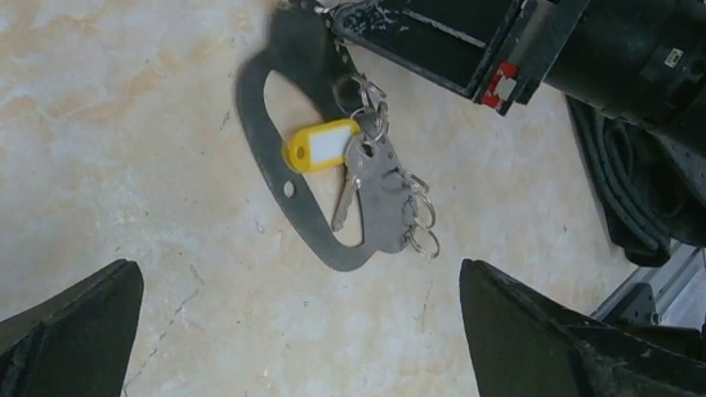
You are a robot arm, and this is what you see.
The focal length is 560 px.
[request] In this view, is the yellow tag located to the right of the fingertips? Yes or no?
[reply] Yes.
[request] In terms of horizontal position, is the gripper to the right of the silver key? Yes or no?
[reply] No.
